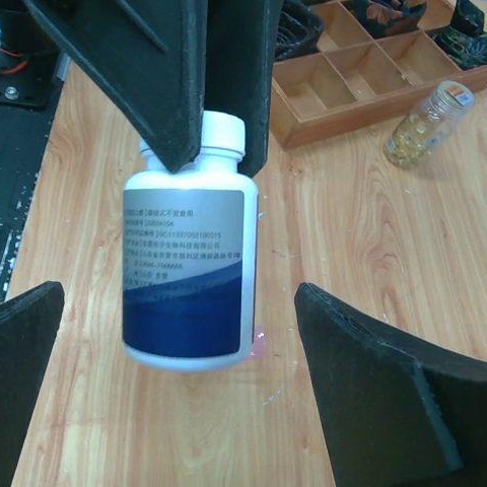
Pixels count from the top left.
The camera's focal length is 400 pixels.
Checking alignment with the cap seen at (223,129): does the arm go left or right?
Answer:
right
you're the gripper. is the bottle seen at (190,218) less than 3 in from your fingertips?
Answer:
yes
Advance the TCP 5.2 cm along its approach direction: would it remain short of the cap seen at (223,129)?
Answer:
no
